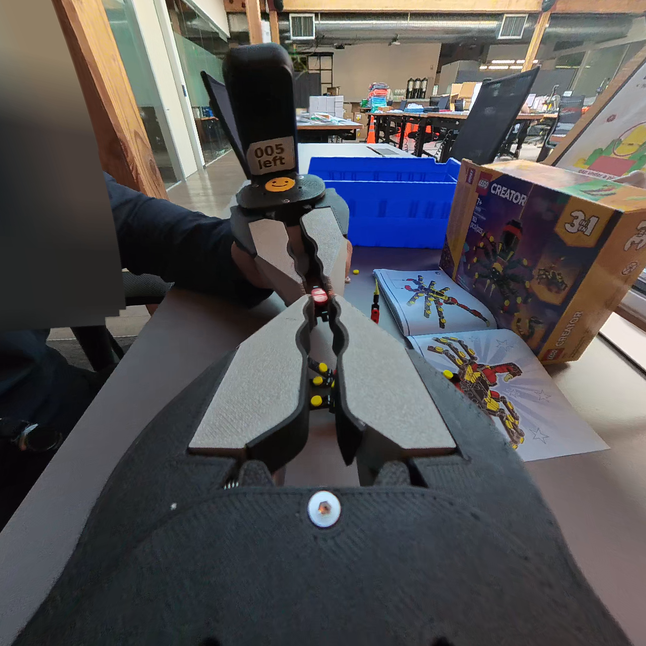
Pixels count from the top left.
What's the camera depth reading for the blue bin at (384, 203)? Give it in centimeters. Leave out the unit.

40.5

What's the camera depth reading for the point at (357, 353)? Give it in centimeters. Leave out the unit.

9.4

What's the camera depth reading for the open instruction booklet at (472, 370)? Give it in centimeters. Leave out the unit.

24.3

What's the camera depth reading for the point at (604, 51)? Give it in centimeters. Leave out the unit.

471.1

